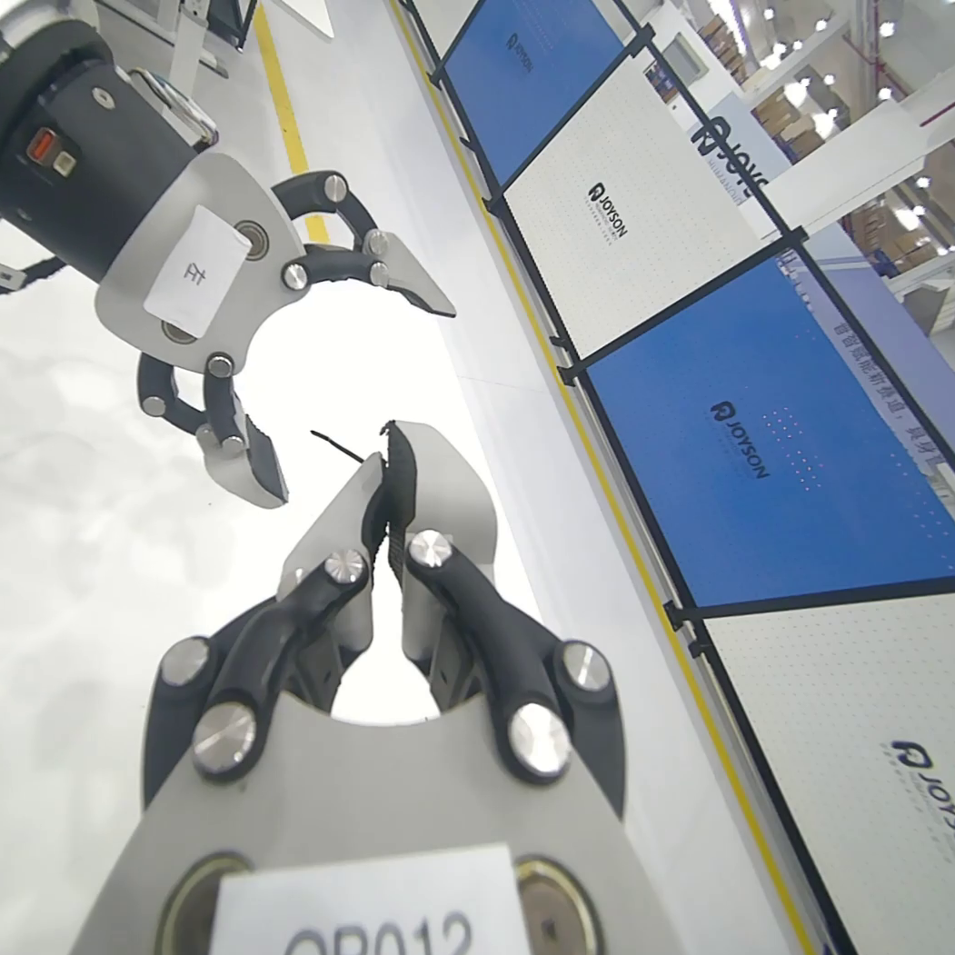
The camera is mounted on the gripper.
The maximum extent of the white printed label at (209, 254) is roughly 0.04 m.
